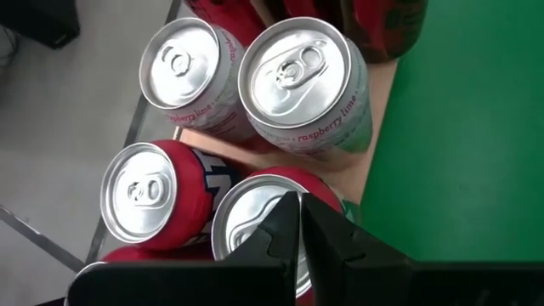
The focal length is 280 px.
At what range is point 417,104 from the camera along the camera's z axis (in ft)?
0.838

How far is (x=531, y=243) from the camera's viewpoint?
21.0 centimetres

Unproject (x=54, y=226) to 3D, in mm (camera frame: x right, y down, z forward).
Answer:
(-1337, 431, 1658)

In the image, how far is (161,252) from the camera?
16.2cm

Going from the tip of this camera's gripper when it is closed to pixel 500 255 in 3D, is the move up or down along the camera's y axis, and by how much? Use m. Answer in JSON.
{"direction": "down", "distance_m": 0.060}

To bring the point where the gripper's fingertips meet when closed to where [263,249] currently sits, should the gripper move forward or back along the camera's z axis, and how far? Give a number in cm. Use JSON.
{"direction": "back", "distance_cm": 4.8}

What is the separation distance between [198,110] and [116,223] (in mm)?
75

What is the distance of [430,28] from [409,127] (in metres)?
0.098

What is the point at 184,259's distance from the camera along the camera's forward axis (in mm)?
170

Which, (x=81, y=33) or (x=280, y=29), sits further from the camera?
(x=81, y=33)

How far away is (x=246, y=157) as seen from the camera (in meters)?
0.254

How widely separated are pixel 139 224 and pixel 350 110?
4.68 inches

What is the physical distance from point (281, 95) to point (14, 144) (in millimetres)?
2572

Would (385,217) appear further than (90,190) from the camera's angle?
No

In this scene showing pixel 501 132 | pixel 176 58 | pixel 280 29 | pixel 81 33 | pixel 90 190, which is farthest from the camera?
pixel 81 33

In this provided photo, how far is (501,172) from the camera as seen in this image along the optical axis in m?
0.224

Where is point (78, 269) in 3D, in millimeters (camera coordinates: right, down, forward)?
(-1107, 646, 1540)

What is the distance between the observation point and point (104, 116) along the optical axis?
1.643m

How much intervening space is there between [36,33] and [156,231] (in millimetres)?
2339

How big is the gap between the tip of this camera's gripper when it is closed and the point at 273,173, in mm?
20

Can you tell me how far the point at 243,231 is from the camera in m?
0.121

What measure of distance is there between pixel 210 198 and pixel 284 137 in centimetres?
5.8

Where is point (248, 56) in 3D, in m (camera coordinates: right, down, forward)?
(-0.012, -0.048, 0.133)

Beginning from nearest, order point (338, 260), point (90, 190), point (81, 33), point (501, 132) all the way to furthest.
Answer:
point (338, 260) < point (501, 132) < point (90, 190) < point (81, 33)

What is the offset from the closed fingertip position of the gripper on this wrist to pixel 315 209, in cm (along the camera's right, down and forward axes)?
(0.3, -0.2, -2.3)

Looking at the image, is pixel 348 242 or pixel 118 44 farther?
pixel 118 44

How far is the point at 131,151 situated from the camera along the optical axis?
0.499ft
